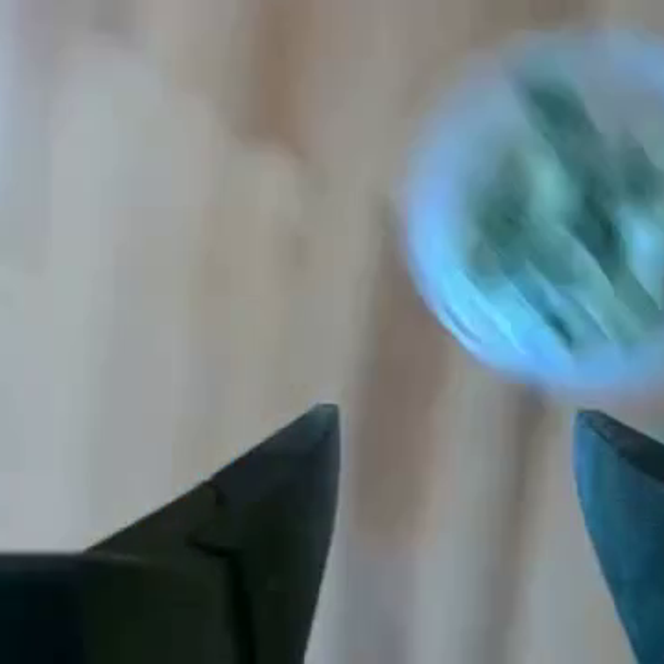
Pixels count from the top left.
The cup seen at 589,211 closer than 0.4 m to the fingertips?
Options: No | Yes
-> Yes
